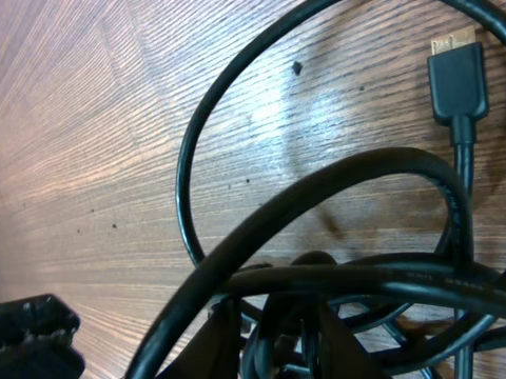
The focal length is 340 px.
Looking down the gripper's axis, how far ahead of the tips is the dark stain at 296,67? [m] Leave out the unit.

0.077

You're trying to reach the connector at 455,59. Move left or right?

right

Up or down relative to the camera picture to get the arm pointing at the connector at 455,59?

up

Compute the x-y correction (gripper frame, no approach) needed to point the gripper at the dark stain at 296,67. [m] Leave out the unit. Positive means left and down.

-0.008, -0.058

